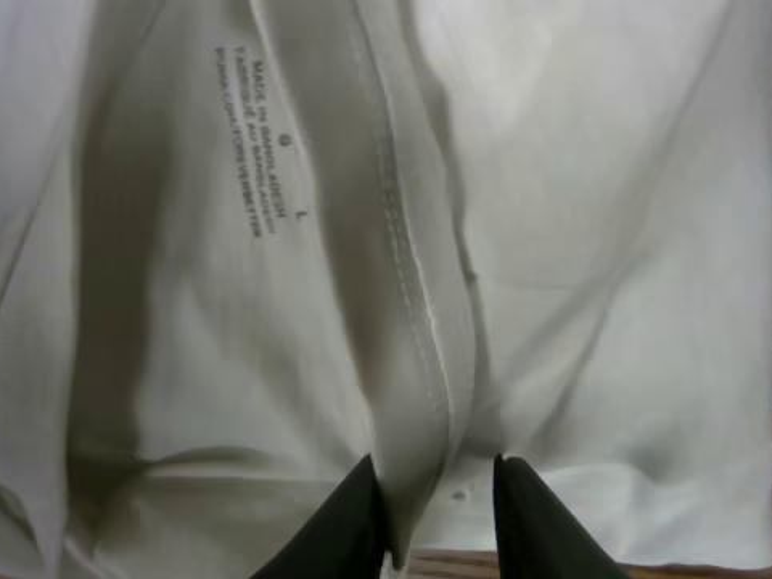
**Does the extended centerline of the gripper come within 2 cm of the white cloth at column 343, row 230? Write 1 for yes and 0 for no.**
0

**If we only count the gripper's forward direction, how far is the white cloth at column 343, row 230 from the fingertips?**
~0.009 m

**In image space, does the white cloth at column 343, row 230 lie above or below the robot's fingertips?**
above

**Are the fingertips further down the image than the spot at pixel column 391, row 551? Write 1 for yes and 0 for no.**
0

